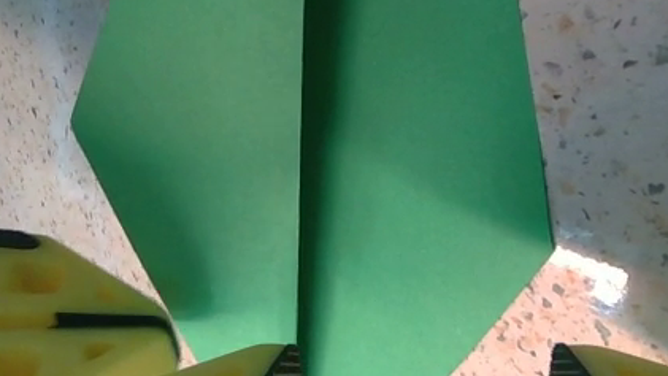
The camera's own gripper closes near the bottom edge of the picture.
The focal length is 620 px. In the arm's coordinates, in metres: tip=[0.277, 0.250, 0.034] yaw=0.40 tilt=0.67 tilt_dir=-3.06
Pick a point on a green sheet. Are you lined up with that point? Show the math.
Green sheet: pixel (419, 218)
Where the gripper would land if lowered straight down: (515, 300)
Gap right in the image ≈ -0.021 m
Gap up in the image ≈ 0.011 m
Image right, in the arm's axes = (cos(yaw), sin(yaw)) = (cos(0.40), sin(0.40)) = (0.921, 0.389)
Image up, in the arm's axes = (-sin(yaw), cos(yaw)) = (-0.389, 0.921)
Move = gap right × image right + gap up × image up = -0.021 × (0.921, 0.389) + 0.011 × (-0.389, 0.921) = (-0.024, 0.002) m
Target = tip + move = (0.277, 0.250) + (-0.024, 0.002) = (0.253, 0.252) m
Length of the move = √((-0.024)² + 0.002²) = 0.024 m
Lined up (within 0.02 m)? 0.024 ≥ 0.02, so no
